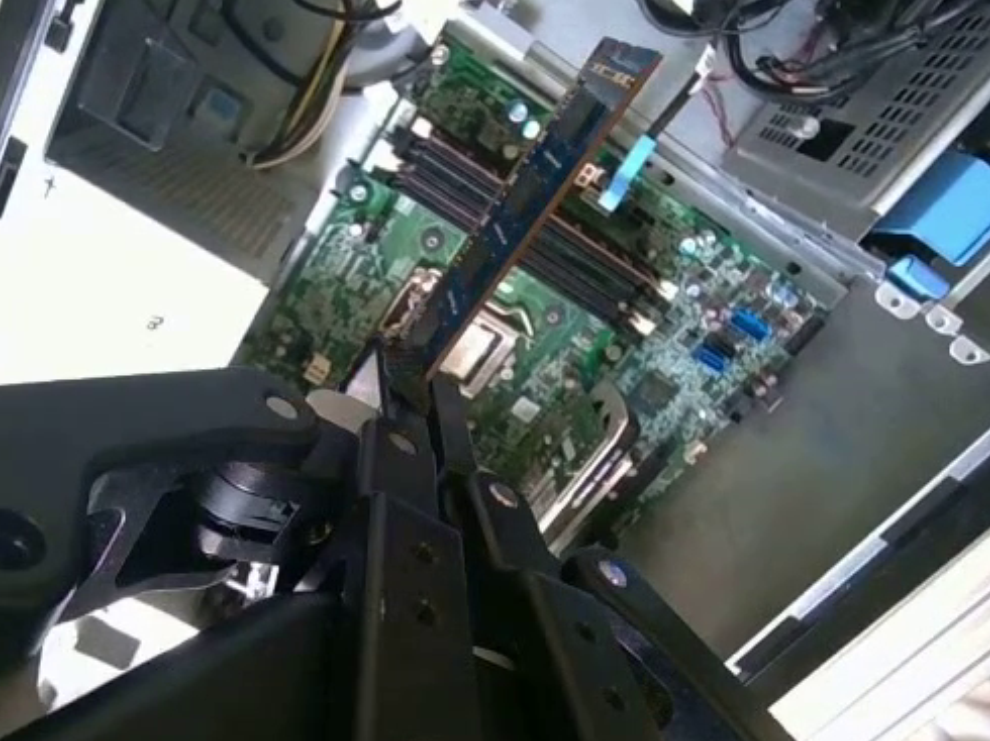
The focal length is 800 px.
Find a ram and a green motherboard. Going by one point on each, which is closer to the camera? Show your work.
Ram: pixel (546, 174), depth ~ 15.5 cm
Green motherboard: pixel (687, 348), depth ~ 42.2 cm
Depths: 15.5 < 42.2
Closer: ram
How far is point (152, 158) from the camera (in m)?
0.31
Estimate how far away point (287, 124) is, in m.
0.37
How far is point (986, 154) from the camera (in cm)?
24.4
